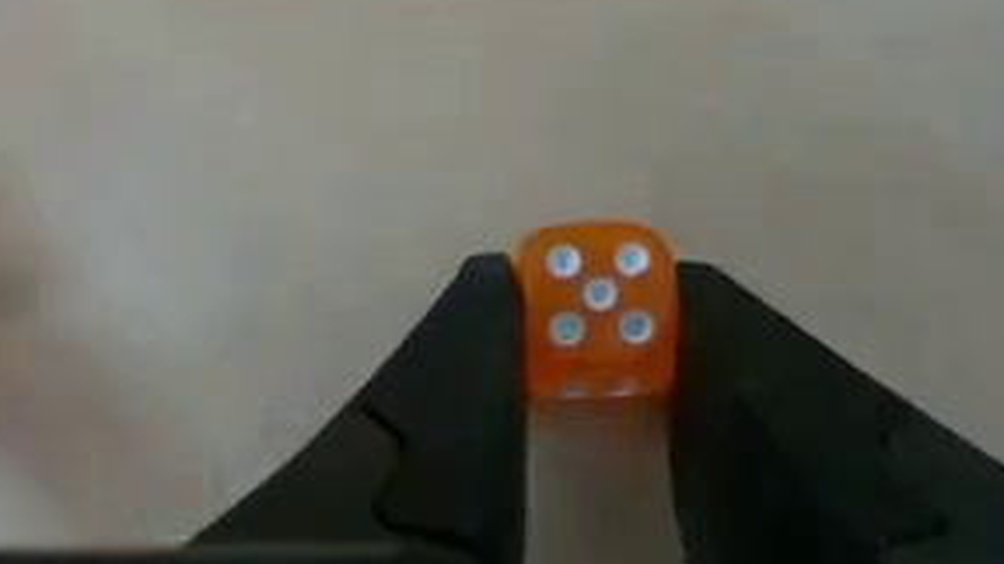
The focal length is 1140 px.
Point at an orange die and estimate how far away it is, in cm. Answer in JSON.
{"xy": [592, 313], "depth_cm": 10.1}
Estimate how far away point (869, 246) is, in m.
0.12
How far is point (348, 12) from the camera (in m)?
0.12
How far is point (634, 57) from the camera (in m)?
0.12
